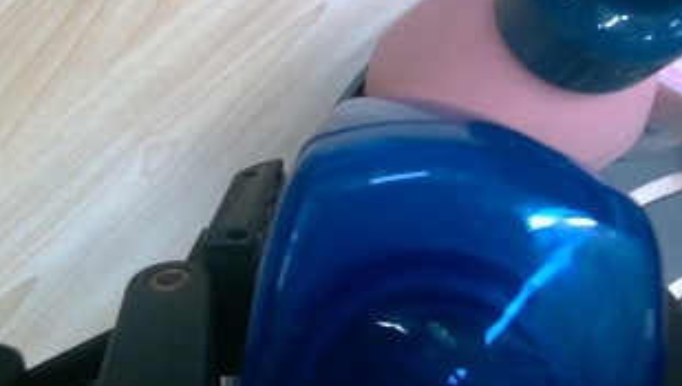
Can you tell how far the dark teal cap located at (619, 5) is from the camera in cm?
~8.1 cm
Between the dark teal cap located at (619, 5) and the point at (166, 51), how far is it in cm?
~19.0 cm
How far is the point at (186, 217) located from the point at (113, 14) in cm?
~10.4 cm
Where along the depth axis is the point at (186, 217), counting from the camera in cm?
~20.7 cm
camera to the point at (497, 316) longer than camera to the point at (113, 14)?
no
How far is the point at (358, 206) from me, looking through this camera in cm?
~6.4 cm
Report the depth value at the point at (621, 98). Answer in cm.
~10.5 cm
